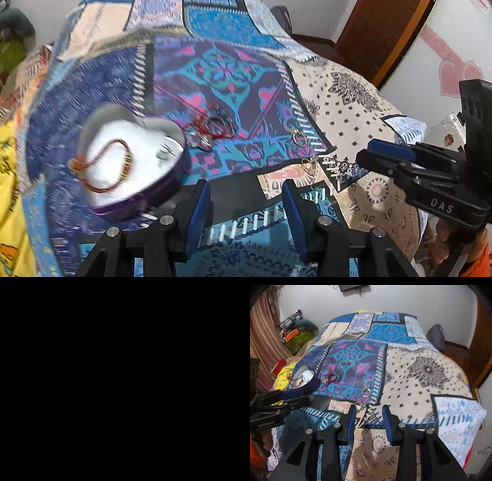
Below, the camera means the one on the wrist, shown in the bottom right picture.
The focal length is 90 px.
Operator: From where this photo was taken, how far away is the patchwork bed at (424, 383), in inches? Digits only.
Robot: 5.7
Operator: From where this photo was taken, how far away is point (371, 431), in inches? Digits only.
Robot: 5.2
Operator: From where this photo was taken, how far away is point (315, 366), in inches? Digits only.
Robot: 11.2
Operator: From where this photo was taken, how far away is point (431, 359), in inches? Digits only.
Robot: 7.2
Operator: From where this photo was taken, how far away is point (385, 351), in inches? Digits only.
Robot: 9.7
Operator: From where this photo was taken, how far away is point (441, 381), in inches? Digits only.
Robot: 5.6
